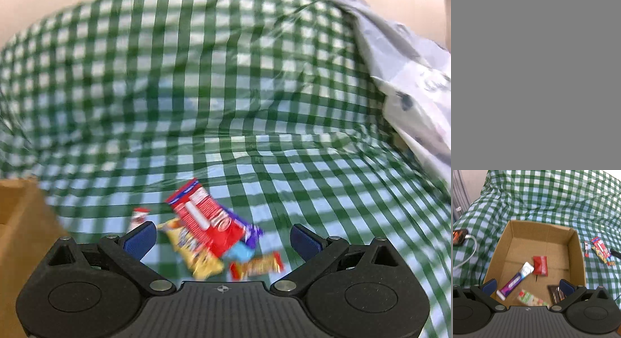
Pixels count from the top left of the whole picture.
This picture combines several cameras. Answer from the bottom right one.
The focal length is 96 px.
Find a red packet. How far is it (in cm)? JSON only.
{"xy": [540, 266], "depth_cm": 35.4}
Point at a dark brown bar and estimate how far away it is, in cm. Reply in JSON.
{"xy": [555, 294], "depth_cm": 29.3}
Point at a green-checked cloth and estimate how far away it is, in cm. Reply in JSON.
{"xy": [544, 195], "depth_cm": 50.7}
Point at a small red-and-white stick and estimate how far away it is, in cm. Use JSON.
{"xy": [586, 248], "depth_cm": 44.2}
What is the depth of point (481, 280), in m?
0.351
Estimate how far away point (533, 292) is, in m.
0.316
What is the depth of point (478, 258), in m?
0.329
